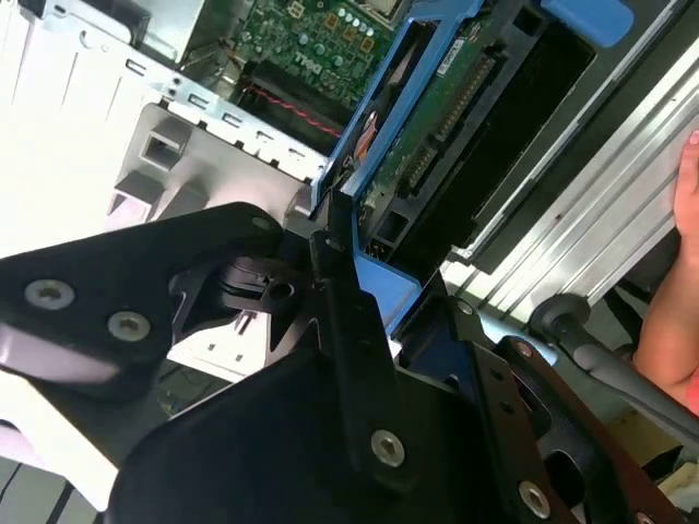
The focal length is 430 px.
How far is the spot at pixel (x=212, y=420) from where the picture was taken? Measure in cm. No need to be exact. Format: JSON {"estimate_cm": 7}
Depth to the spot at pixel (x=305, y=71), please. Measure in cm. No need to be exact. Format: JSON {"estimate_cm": 40}
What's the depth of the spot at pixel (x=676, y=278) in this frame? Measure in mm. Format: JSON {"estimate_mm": 576}
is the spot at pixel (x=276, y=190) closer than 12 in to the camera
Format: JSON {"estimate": false}
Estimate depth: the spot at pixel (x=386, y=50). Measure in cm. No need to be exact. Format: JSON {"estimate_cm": 39}
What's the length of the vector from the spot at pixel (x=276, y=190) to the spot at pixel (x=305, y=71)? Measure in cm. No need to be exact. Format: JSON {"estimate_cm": 12}
